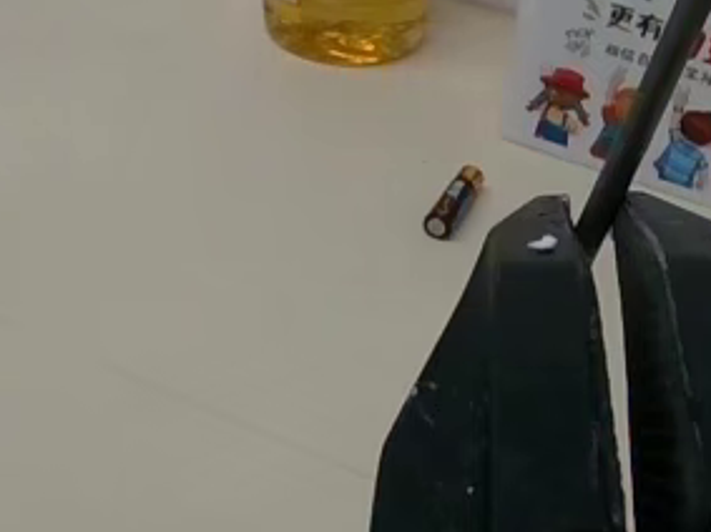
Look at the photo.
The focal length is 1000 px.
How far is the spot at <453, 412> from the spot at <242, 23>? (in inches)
22.2in
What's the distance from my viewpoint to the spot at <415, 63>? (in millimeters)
584mm
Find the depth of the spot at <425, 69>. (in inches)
22.9in
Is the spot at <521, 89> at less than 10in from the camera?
no
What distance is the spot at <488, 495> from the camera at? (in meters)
0.063m
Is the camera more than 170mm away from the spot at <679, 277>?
no
